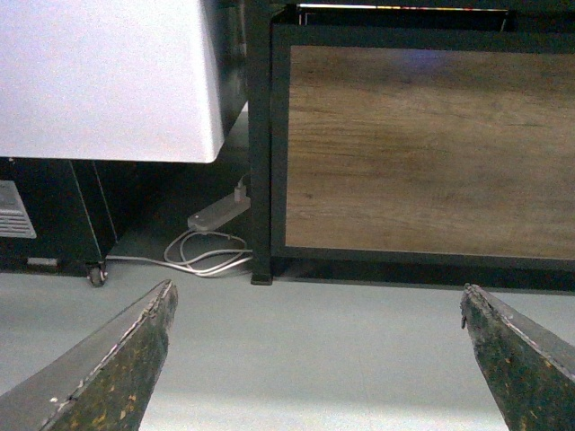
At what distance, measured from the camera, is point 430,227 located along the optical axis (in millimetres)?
734

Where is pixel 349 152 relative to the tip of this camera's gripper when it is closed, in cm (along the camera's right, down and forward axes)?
(10.8, -14.6, 56.1)

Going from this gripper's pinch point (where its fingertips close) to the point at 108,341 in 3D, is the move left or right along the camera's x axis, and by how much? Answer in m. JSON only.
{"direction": "left", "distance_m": 0.046}

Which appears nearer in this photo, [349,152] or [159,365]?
[159,365]

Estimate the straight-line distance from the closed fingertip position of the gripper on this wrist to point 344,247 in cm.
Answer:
68.8

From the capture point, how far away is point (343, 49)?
567 mm

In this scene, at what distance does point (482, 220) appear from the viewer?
0.720 meters

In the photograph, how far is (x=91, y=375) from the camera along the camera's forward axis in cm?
6.5

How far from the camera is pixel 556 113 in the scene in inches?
23.75

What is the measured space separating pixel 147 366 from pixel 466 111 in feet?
2.173

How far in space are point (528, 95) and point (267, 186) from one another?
477 millimetres

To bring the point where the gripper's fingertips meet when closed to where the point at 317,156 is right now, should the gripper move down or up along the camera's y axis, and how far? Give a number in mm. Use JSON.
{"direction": "up", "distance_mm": 140}

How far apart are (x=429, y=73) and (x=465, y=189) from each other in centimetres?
23.7

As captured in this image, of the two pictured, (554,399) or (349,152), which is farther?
(349,152)

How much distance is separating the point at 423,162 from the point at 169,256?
637 millimetres

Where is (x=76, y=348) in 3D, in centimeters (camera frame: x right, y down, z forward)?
(-4.2, 2.6, 7.1)

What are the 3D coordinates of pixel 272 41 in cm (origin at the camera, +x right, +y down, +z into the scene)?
(-2.3, -28.3, 56.7)

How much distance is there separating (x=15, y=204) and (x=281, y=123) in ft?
2.107

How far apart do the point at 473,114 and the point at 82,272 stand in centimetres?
90.8

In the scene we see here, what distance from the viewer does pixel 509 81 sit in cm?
57.8

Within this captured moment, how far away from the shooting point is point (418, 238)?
2.457ft

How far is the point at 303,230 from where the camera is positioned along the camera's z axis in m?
0.765

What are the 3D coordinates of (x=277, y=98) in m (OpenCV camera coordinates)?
(-0.017, -0.208, 0.612)

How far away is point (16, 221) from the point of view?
2.707 ft
